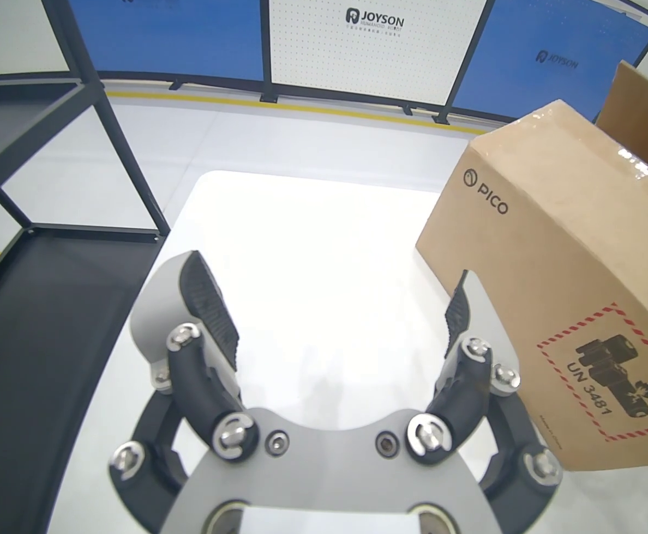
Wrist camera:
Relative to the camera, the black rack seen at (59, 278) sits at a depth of 56.5 centimeters.
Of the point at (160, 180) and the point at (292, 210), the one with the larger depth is the point at (160, 180).
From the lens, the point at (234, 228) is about 37.3 centimeters away.
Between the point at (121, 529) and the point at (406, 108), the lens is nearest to the point at (121, 529).
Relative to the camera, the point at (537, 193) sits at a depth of 19.7 centimeters.
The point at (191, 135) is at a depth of 160.2 centimeters.
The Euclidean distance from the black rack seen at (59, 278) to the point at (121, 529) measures 60.4 centimeters.
